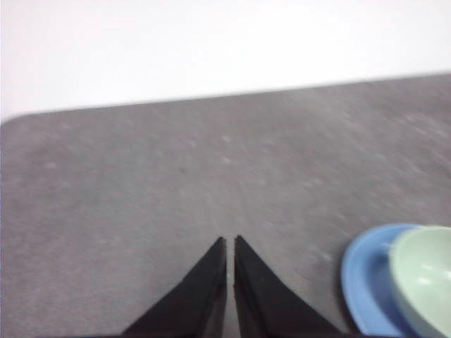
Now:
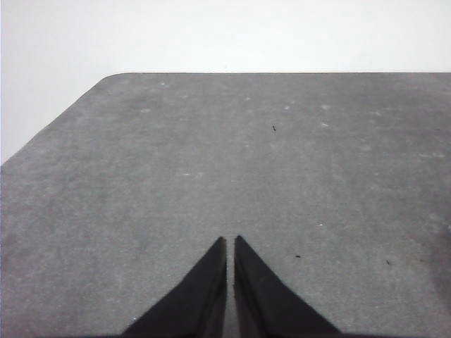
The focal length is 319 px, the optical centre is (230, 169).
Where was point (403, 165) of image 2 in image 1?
[290, 197]
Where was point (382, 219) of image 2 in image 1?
[274, 257]
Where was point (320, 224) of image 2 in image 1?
hidden
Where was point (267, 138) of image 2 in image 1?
[177, 184]
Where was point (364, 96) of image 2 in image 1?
[260, 122]
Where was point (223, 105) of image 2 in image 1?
[131, 149]
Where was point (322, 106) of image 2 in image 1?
[224, 138]
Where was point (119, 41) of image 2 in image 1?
[9, 85]
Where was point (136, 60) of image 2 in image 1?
[31, 102]
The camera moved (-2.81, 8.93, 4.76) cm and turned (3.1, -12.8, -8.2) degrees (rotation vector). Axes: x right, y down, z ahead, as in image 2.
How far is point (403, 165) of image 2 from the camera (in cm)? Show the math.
Match in image 1: (290, 197)
Lens distortion: small
Without the rotation = (290, 197) rotated by (-3.1, 12.8, 8.2) degrees = (362, 231)
Parallax in y = 231 - 165 = 66 px
Pixels from centre = 231 - 169 = 62 px
Depth = (focal length × move down - pixels from centre × move ahead) / parallax = (319 × 8.93 - 62 × 4.76) / 66 = (2848.67 - 295.12) / 66 = 2553.55 / 66 = 38.7 cm
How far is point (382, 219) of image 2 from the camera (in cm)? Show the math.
Match in image 1: (274, 257)
Lens distortion: small
Without the rotation = (274, 257) rotated by (-3.1, 12.8, 8.2) degrees = (336, 292)
Parallax in y = 292 - 219 = 73 px
Pixels from centre = 292 - 169 = 123 px
Depth = (focal length × move down - pixels from centre × move ahead) / parallax = (319 × 8.93 - 123 × 4.76) / 73 = (2848.67 - 585.48) / 73 = 2263.19 / 73 = 31.0 cm
